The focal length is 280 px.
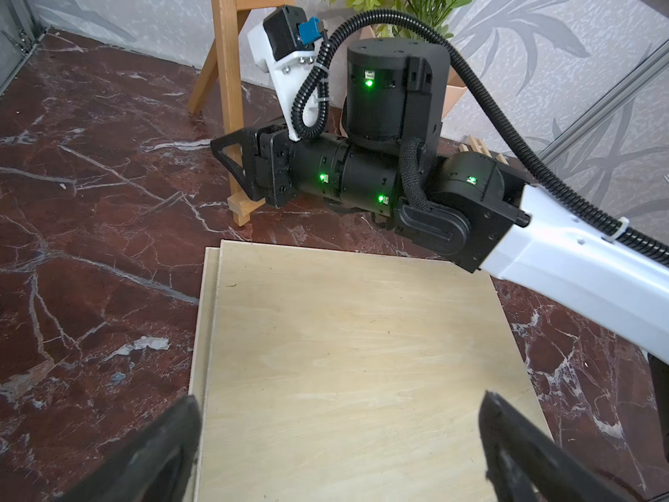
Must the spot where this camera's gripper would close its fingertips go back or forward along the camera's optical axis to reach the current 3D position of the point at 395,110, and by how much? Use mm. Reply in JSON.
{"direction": "forward", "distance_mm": 97}

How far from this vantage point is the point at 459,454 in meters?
0.342

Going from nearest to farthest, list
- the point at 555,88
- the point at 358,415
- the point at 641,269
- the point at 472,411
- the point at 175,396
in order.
1. the point at 641,269
2. the point at 175,396
3. the point at 358,415
4. the point at 472,411
5. the point at 555,88

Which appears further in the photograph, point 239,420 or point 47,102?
point 47,102

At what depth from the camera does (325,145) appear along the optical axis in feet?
0.822

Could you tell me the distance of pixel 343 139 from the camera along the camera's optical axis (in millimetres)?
252

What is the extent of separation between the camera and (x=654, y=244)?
174mm

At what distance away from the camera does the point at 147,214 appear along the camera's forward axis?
1.171 ft

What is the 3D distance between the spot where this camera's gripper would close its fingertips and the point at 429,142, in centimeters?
18.1

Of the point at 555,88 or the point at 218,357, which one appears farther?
the point at 555,88

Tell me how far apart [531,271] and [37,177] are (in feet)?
1.695

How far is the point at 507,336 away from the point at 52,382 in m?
0.578

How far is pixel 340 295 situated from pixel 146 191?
0.941 ft

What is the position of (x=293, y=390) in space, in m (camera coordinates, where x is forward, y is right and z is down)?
(0.313, -0.045, 0.144)

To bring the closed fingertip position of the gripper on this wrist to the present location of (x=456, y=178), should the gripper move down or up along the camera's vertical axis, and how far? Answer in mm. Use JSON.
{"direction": "up", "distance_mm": 101}

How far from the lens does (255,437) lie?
11.13 inches

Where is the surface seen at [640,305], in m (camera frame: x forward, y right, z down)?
(0.182, 0.201, 0.033)

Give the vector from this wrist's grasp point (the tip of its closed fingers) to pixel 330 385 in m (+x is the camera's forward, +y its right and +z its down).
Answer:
(0.234, -0.006, 0.096)

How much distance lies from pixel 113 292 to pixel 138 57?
0.401 meters

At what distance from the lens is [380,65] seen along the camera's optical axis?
177mm

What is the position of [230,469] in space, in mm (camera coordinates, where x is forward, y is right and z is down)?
(264, -97, 191)

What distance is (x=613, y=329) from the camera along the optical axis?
0.659 ft

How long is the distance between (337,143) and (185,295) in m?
0.236

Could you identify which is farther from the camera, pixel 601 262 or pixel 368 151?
pixel 368 151

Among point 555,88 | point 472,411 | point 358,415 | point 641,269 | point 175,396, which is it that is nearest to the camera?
point 641,269

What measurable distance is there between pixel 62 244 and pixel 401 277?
1.396 feet

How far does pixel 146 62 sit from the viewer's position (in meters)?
0.480
